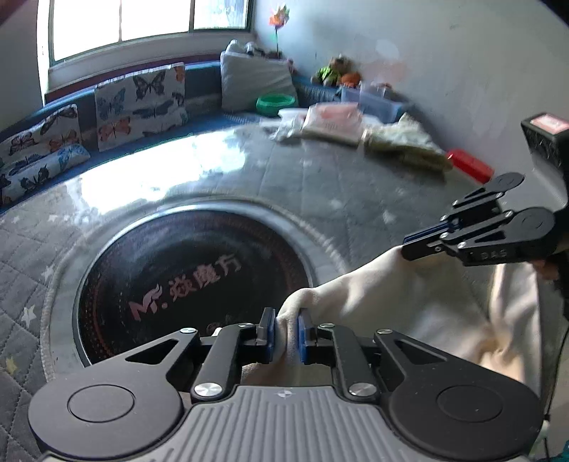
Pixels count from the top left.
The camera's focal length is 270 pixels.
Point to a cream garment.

[409, 295]

